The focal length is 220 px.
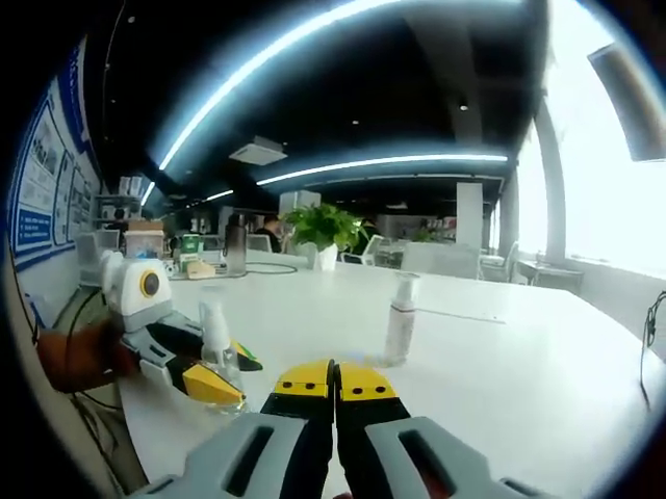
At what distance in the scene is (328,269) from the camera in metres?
1.059

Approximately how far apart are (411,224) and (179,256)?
5.405 m

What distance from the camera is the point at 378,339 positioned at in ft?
1.159

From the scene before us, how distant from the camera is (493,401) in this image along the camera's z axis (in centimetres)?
16.2

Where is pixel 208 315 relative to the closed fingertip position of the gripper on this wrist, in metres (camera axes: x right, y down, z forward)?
(-0.112, -0.011, 0.014)

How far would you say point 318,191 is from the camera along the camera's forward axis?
571.0cm

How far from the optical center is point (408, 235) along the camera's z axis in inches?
216.80

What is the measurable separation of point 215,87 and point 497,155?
4.637 metres

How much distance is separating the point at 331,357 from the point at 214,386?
189mm

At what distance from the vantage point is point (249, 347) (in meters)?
0.287

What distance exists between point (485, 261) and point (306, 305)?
2867 mm

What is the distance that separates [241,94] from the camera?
6.793ft

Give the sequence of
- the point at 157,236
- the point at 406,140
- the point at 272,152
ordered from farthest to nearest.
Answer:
the point at 272,152
the point at 406,140
the point at 157,236

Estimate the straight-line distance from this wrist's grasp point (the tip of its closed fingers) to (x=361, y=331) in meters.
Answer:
0.270

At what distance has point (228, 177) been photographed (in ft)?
15.703

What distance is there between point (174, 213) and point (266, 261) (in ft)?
17.257

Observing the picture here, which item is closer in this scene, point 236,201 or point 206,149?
point 206,149

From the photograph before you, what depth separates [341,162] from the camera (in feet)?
14.052

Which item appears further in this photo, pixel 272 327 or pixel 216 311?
pixel 272 327

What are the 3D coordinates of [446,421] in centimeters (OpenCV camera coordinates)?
(10.1, 15.9, 15.1)

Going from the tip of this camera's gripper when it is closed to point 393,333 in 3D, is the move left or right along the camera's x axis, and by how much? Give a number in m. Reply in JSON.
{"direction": "right", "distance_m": 0.055}

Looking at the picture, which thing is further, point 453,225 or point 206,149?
point 453,225

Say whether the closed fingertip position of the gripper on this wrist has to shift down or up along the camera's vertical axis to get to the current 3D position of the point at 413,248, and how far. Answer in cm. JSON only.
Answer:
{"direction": "up", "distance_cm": 10.1}

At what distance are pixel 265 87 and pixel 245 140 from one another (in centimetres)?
149.1

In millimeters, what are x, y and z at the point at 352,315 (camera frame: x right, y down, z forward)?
(22, 127, 469)

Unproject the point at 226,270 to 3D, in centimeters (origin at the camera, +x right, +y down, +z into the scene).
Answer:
(-48.0, 5.9, 83.3)

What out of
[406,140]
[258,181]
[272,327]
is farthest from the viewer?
[258,181]
